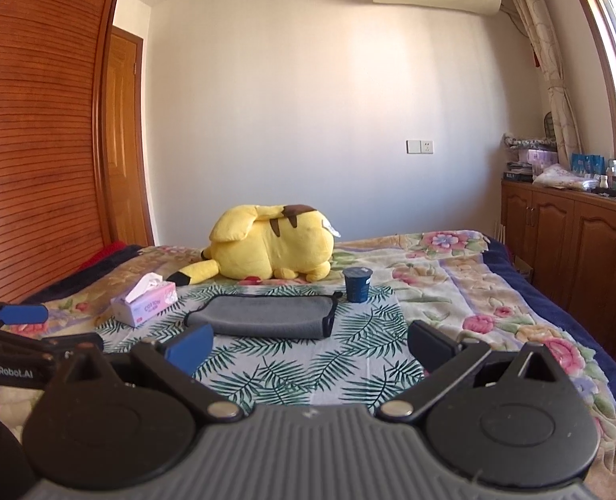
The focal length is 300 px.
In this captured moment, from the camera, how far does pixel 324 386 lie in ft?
1.217

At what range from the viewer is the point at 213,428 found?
0.159ft

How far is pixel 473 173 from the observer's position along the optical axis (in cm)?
156.4

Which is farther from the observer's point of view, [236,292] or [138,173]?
[138,173]

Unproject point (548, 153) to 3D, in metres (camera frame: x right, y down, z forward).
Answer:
(1.347, -0.551, 1.177)

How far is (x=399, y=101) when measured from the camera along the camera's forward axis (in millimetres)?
1531

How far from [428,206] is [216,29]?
1.849 meters

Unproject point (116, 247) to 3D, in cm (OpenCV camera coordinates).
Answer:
(-74.6, -1.4, 97.7)

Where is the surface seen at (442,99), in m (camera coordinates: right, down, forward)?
(0.805, -0.912, 1.481)

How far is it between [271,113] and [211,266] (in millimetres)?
1229

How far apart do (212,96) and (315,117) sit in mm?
702

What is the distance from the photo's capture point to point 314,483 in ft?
0.119

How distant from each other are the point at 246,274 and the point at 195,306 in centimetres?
20.9

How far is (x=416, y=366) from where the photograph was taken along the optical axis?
15.32 inches

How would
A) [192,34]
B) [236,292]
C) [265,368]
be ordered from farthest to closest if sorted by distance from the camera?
[192,34], [236,292], [265,368]

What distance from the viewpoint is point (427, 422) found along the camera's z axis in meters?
0.049

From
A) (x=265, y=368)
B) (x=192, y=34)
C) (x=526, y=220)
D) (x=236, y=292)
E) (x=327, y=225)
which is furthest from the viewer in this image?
(x=192, y=34)

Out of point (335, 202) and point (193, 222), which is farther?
point (193, 222)

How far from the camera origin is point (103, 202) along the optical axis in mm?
933

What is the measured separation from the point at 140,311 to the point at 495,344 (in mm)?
700

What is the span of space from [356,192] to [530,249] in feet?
3.508

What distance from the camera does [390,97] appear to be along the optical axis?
5.033 ft

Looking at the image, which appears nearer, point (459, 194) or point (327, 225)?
point (327, 225)
